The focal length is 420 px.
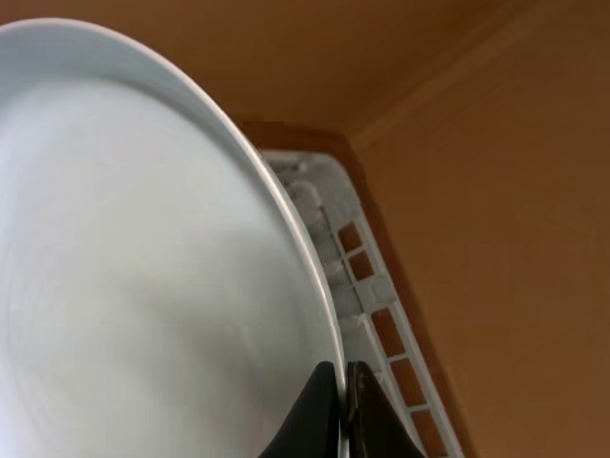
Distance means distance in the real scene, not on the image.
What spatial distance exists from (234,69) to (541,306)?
0.45 m

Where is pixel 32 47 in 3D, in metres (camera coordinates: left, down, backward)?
(0.077, -0.052, -0.125)

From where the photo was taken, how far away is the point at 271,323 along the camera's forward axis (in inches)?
4.24

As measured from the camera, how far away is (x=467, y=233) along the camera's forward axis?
542mm

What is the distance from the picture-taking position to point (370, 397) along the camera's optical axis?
0.237 ft

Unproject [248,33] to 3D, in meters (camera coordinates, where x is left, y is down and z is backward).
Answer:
(0.050, -0.175, -0.377)

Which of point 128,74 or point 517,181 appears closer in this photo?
point 128,74

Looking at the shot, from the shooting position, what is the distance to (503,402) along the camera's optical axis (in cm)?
52.9

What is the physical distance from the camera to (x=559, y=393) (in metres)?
0.48

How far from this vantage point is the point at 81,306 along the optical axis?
0.15m

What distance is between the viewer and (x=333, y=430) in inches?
2.68

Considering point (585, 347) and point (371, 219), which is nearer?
point (585, 347)

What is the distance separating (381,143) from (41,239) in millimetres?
522

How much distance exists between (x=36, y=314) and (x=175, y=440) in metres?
0.07

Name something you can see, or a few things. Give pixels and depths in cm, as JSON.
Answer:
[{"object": "light blue plate", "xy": [104, 255], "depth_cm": 14.0}]

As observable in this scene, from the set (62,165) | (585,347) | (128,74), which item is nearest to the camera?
(128,74)

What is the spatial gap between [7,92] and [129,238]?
60mm

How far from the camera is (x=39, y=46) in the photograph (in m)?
0.12
